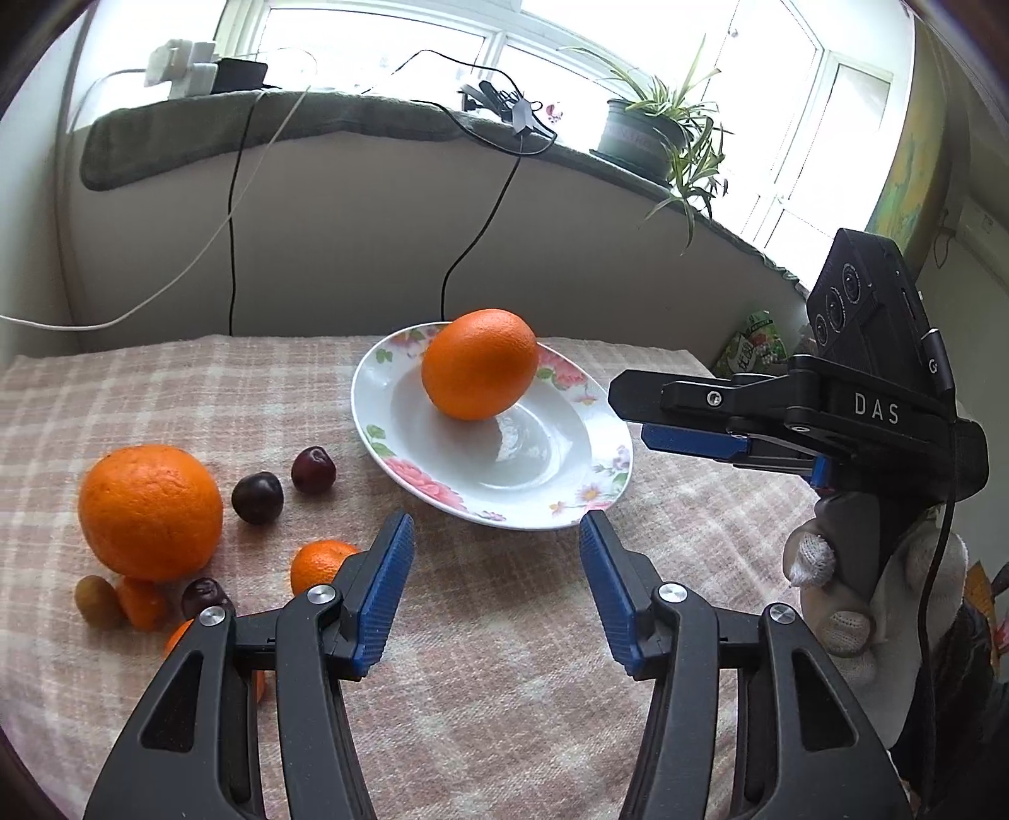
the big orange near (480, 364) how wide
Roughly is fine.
8 cm.

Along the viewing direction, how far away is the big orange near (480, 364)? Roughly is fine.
23 cm.

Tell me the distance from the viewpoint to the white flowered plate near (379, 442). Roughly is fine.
19 cm.

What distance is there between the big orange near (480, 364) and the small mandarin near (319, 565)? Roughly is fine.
14 cm.

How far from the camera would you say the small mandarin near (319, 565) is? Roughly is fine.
13 cm.

